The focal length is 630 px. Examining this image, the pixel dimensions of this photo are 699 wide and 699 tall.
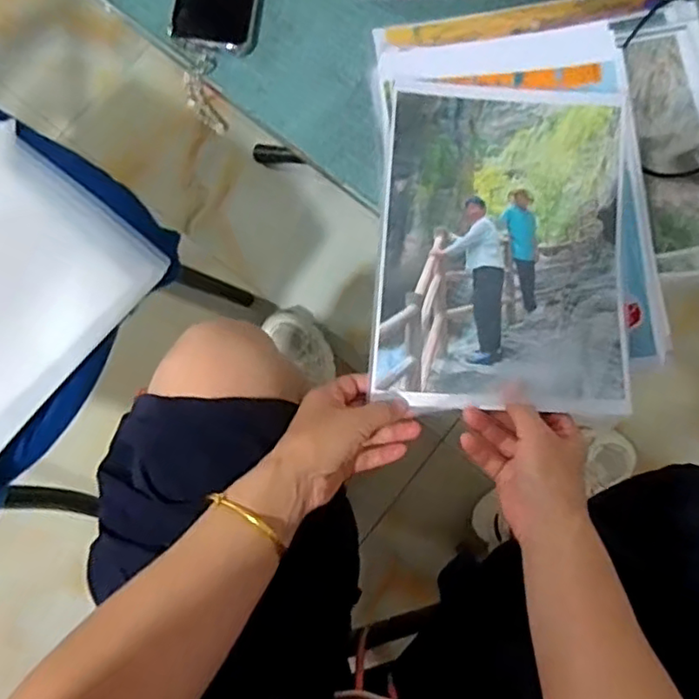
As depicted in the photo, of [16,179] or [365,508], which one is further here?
[365,508]

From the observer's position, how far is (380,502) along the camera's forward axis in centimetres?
95.0

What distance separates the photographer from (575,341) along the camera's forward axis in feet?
1.71

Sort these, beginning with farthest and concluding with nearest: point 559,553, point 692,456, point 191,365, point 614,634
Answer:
1. point 692,456
2. point 191,365
3. point 559,553
4. point 614,634

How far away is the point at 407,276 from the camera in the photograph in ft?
1.79

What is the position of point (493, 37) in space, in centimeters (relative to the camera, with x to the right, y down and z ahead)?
(13.7, -29.5, 58.5)

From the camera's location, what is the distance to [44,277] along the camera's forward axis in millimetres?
568

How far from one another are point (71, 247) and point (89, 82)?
0.72 meters

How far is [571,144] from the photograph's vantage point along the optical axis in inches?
21.91

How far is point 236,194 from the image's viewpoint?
41.60 inches

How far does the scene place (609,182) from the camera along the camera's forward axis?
0.55 m

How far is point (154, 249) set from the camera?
0.58m

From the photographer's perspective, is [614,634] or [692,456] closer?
[614,634]

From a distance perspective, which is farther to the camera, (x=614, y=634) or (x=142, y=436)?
(x=142, y=436)

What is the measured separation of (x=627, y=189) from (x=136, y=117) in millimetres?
845

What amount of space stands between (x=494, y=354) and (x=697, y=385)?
0.61 metres

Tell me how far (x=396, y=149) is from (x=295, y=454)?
0.951 feet

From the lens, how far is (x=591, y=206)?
54.8cm

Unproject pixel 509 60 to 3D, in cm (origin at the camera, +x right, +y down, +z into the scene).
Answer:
(14.9, -26.9, 57.4)

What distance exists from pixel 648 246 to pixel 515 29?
24.3 cm

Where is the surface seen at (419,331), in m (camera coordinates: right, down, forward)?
(0.061, -0.016, 0.538)

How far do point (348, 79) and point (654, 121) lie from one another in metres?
0.29

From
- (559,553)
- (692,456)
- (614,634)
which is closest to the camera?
(614,634)
